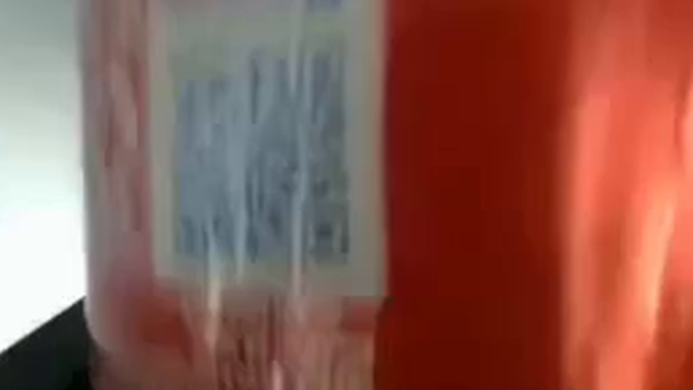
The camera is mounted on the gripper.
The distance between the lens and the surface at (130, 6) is 0.065 metres.
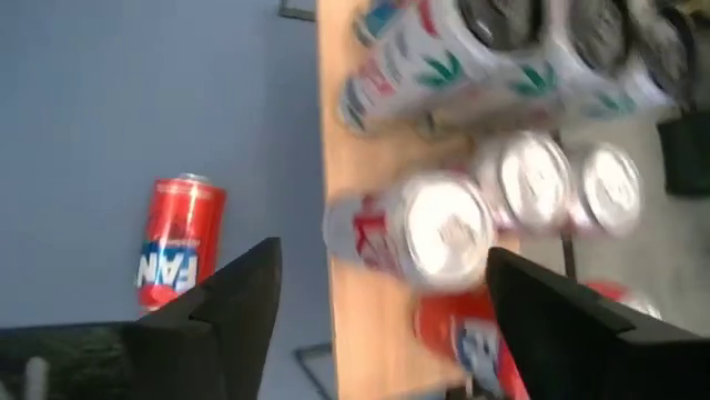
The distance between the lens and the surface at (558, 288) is 0.079 metres.
